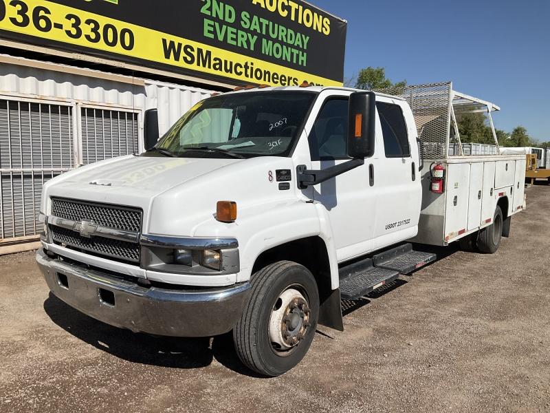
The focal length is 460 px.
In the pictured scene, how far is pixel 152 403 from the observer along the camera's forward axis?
306 cm

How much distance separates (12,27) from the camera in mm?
6465

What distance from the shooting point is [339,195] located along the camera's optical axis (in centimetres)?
401

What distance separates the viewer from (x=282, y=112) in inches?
154

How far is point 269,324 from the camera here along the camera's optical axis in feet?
10.7

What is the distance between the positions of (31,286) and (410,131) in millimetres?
4709

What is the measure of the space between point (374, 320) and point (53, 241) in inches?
119

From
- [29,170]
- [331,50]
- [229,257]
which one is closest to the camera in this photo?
[229,257]

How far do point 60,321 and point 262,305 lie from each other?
94.2 inches

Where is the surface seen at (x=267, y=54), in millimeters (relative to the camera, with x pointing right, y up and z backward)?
(-167, 3508, -10758)

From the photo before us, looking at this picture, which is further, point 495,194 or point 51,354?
point 495,194

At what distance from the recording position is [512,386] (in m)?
3.37

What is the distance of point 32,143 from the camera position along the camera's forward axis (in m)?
6.96

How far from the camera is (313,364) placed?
3.67 meters

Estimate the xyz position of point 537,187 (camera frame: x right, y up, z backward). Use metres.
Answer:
(14.23, 1.03, -25.22)

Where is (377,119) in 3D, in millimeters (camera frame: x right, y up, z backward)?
(990, 843, -4508)

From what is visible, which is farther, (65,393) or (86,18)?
(86,18)

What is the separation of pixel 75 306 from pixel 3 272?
3350 millimetres

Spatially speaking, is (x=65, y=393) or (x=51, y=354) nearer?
(x=65, y=393)

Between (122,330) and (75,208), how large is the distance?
1439 millimetres

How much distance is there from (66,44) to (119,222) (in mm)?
5240

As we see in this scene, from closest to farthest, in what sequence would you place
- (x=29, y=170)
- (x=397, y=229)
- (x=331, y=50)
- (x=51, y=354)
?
(x=51, y=354) → (x=397, y=229) → (x=29, y=170) → (x=331, y=50)

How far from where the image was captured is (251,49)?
10.3 m
